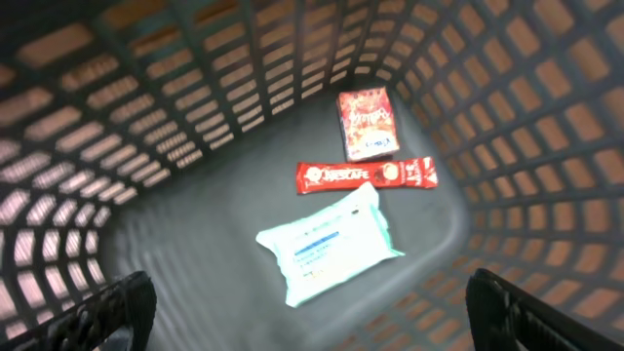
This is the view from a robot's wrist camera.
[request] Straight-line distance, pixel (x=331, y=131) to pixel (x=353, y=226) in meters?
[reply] 0.108 metres
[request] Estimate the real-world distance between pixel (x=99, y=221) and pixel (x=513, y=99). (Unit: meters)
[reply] 0.374 metres
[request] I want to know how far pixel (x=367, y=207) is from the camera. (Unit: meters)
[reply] 0.331 metres
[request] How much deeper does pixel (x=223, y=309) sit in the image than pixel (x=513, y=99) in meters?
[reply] 0.078 metres
